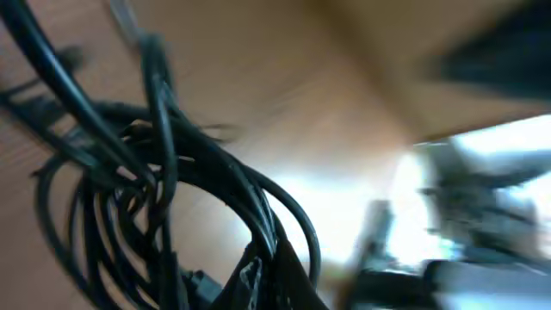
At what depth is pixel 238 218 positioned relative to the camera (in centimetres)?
38.8

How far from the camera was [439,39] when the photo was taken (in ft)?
2.251

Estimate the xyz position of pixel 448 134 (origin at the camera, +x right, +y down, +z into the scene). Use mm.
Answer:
(519, -62, 833)

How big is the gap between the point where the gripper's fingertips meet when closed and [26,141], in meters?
0.297

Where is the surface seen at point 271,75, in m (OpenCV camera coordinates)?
(-0.008, -0.138, 0.482)

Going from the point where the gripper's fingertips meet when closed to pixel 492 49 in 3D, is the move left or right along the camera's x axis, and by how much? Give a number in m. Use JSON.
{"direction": "right", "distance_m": 0.145}

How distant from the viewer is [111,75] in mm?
324

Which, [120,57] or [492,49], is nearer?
[492,49]

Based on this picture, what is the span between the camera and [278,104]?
1.570 feet

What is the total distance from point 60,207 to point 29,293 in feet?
0.251

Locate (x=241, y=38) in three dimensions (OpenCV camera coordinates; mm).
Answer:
(-57, -192, 458)

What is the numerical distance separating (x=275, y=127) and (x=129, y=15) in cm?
25.3

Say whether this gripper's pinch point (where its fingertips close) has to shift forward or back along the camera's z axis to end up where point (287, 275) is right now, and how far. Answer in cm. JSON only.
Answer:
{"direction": "back", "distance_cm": 2.6}

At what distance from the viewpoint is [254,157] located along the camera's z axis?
1.399ft

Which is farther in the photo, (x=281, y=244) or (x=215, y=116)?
(x=215, y=116)

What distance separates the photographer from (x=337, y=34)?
0.637 meters

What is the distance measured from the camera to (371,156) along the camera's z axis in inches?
24.51

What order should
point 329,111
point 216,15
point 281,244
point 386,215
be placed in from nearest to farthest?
point 281,244, point 216,15, point 329,111, point 386,215

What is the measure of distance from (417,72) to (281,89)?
19.03 inches

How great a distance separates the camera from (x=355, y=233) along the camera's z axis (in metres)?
0.539

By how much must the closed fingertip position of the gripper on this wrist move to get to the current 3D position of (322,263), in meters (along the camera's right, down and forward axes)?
(0.079, 0.147, 0.374)

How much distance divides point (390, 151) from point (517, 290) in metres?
0.367

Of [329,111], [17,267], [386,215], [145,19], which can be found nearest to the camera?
[17,267]

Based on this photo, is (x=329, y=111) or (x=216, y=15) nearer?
(x=216, y=15)

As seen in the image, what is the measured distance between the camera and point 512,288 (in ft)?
1.214

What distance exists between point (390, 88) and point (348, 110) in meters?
0.222

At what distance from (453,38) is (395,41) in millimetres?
134
